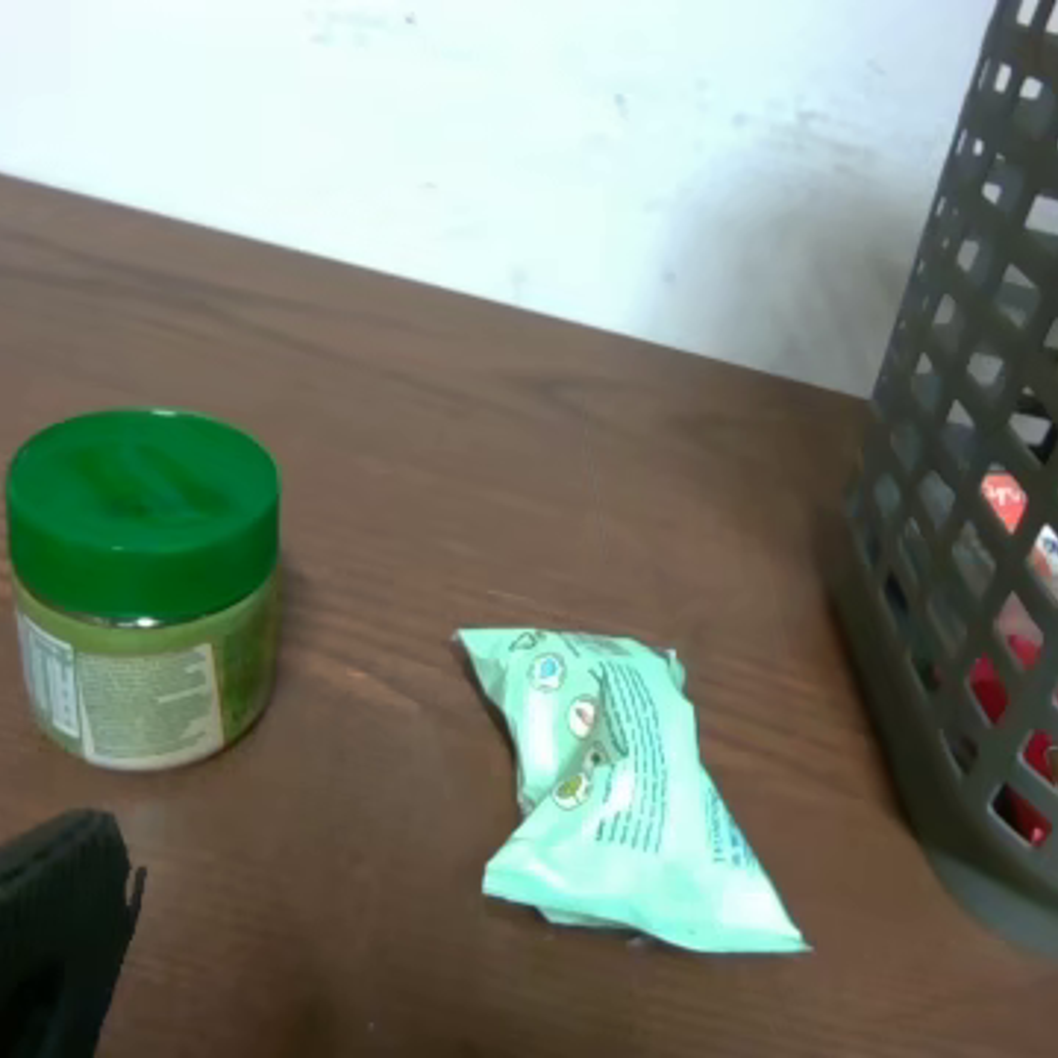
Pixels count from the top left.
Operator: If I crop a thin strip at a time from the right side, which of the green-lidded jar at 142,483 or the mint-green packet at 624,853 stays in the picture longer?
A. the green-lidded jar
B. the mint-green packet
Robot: A
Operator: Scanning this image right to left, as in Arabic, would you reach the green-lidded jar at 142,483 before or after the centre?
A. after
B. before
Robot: A
